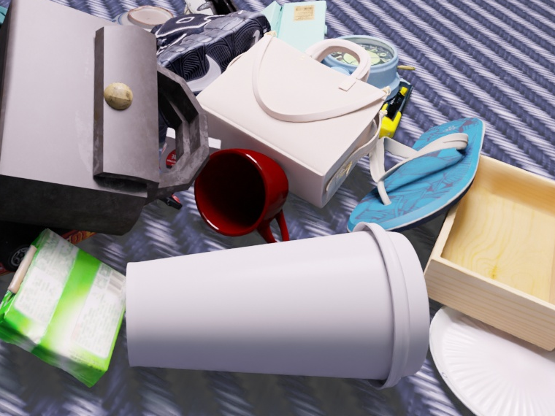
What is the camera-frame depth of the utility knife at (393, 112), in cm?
92.9
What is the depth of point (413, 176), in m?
0.722
